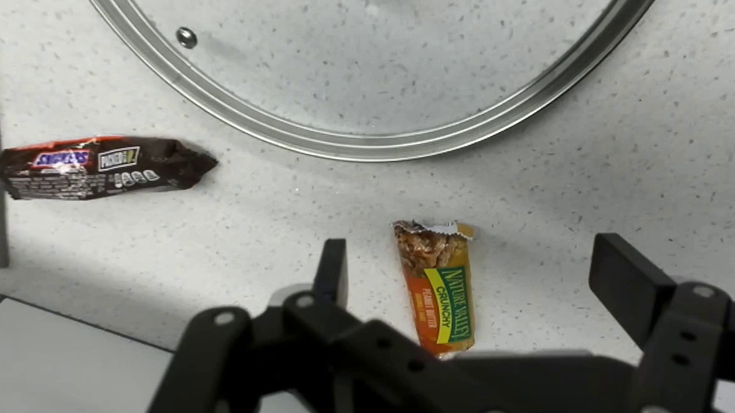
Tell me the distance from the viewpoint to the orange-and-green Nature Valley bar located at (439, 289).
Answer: 28.4 cm
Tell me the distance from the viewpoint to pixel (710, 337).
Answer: 8.8 cm
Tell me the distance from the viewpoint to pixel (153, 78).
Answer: 25.7 cm
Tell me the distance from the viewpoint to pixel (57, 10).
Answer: 24.3 cm
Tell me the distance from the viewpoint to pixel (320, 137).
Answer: 26.0 cm
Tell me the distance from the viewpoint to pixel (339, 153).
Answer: 26.1 cm
